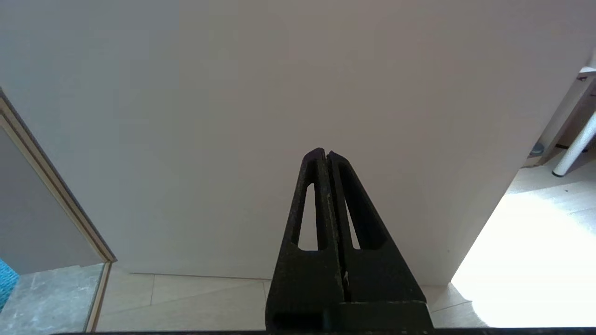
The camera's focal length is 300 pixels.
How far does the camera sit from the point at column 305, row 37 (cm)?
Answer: 41.9 cm
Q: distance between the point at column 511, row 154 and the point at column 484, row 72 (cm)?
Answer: 19.2 cm
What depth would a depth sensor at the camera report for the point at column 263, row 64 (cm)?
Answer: 44.6 cm
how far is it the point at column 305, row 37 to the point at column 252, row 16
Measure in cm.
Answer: 7.7 cm
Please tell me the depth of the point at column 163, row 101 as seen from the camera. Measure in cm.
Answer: 48.7 cm
